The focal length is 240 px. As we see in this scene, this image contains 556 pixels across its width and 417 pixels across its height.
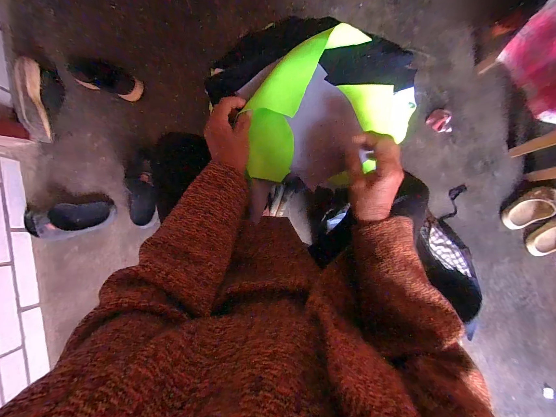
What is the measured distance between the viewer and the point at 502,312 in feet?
2.697

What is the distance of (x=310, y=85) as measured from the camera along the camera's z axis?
38.1cm

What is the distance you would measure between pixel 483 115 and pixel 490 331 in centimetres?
77.3

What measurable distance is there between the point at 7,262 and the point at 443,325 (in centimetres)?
108.2

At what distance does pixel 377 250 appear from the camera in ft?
1.030

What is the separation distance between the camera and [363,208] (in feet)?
1.036

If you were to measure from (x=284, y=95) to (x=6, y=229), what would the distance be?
93.7cm

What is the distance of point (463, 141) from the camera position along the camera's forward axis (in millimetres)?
865

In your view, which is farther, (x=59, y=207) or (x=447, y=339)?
(x=59, y=207)

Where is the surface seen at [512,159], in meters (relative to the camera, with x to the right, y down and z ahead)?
(0.824, -0.172, 0.840)

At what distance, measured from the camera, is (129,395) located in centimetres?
14.7

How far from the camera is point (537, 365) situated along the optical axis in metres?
0.795

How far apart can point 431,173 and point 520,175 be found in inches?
10.91

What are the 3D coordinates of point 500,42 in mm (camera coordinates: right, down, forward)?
(743, -556, 799)

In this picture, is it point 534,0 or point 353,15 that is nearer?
point 534,0

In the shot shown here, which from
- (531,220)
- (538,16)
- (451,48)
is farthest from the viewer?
(451,48)

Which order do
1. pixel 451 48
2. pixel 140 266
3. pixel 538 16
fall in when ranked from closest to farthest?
pixel 140 266
pixel 538 16
pixel 451 48

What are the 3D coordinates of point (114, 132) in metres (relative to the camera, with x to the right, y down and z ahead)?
(-0.580, -0.270, 0.849)

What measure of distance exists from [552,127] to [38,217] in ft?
5.180

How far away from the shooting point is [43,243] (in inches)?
30.88

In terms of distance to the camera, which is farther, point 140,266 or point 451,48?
point 451,48

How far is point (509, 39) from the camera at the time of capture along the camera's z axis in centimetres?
77.2

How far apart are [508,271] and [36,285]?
1581 mm
